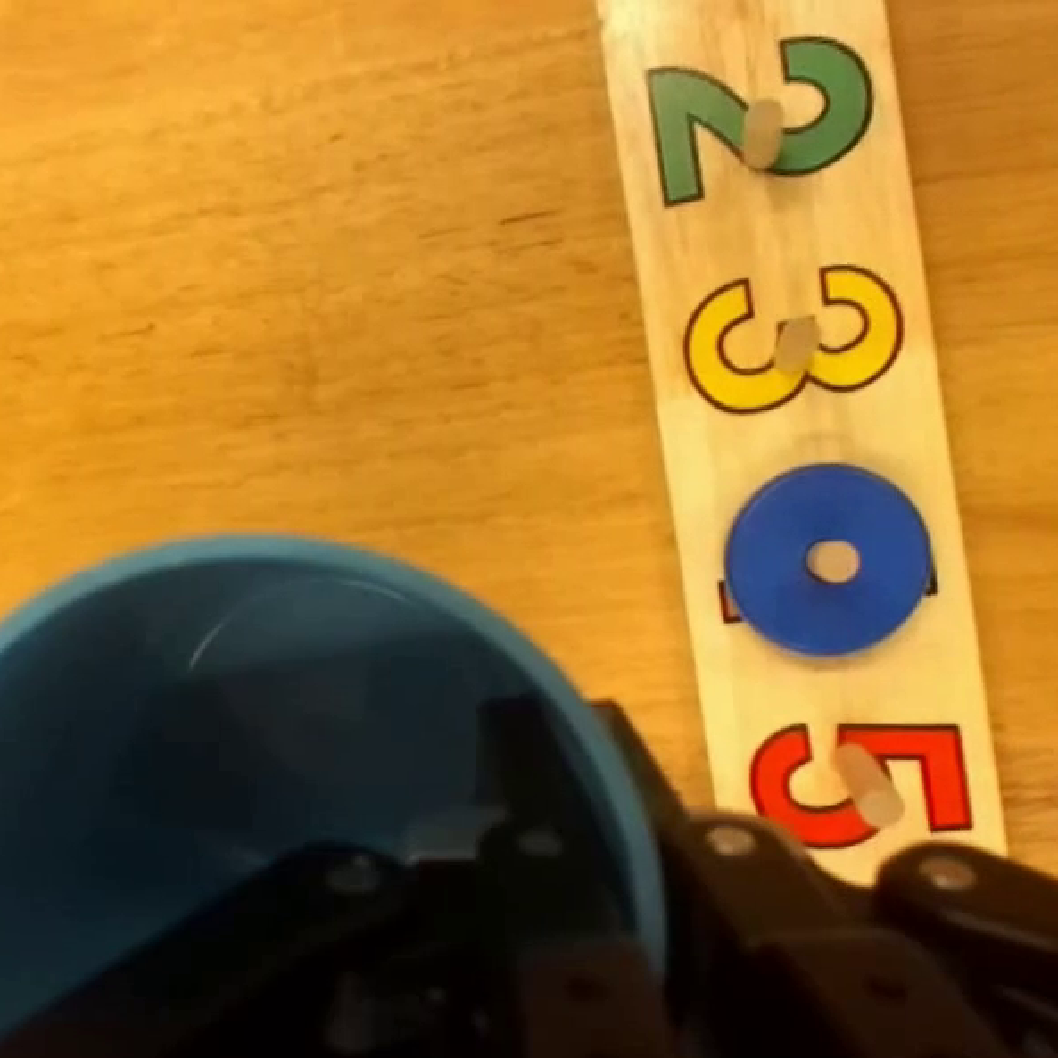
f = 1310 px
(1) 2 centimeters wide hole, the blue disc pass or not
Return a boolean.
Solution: False
